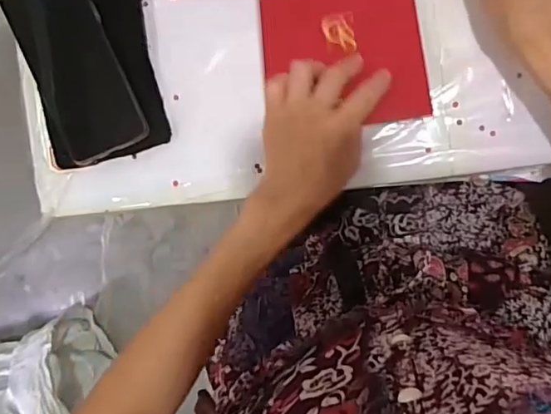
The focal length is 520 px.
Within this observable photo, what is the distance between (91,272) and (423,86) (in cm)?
131.3

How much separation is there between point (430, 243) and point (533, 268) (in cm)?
11.5

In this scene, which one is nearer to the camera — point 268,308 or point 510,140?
point 510,140

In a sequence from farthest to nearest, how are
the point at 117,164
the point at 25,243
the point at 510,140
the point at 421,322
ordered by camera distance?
the point at 25,243
the point at 117,164
the point at 510,140
the point at 421,322

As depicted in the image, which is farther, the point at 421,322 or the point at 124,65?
the point at 124,65

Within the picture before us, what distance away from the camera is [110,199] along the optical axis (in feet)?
1.686

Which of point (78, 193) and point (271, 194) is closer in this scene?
point (271, 194)

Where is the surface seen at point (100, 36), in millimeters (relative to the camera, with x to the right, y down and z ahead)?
(-160, -156, 475)

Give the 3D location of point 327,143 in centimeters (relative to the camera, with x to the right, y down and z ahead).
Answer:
(3.9, -4.8, 38.8)

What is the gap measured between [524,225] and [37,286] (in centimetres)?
132.7

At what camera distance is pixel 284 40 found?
460 millimetres

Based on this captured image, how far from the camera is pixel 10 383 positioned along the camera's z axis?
4.114ft

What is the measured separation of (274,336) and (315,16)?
295 mm

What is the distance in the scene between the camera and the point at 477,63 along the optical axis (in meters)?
0.453

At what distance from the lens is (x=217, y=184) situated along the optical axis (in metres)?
0.495

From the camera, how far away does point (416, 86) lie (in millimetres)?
431

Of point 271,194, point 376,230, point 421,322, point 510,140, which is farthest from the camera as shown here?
point 376,230

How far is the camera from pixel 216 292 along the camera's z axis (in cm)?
40.1

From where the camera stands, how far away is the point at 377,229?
57.1cm

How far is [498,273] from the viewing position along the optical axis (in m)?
0.489

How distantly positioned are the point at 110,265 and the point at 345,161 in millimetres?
1128

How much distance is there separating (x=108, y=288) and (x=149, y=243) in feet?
0.519

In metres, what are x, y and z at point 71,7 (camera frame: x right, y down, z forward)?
(-0.183, -0.180, 0.470)
